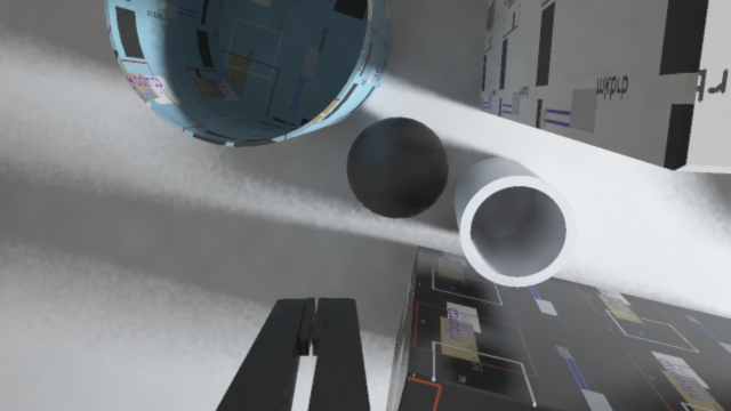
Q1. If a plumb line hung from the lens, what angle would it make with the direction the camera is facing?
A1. About 13°

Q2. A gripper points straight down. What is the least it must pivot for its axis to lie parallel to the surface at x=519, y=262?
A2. About 0°

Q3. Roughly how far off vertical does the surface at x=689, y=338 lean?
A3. About 0°

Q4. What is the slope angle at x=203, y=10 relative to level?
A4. About 90°

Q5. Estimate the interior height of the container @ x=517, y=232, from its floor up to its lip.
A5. About 0.071 m

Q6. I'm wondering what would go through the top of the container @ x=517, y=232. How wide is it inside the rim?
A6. About 0.040 m

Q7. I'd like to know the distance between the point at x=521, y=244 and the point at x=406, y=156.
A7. About 0.077 m

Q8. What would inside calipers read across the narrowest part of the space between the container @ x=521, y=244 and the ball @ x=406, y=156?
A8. About 0.008 m

